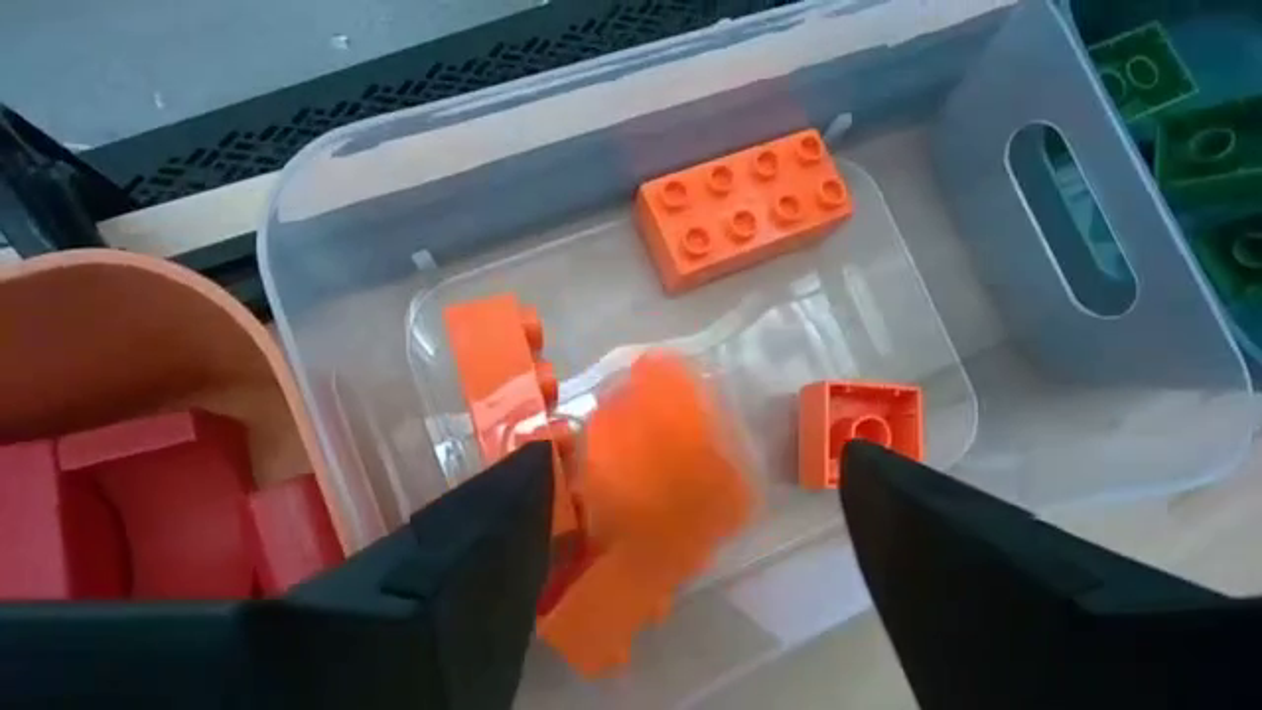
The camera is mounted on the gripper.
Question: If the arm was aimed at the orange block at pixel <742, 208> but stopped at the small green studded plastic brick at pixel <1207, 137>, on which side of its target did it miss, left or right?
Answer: right

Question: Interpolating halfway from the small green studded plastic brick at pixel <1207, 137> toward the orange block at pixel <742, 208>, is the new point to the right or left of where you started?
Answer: left

